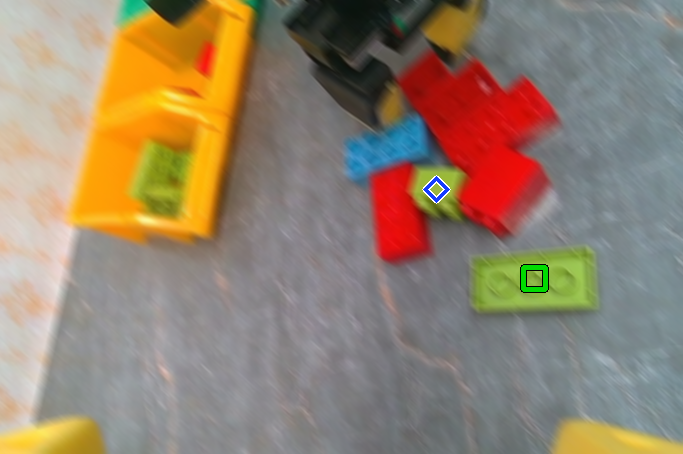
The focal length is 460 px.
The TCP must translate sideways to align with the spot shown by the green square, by 117 mm right.
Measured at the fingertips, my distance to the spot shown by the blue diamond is 218 mm.
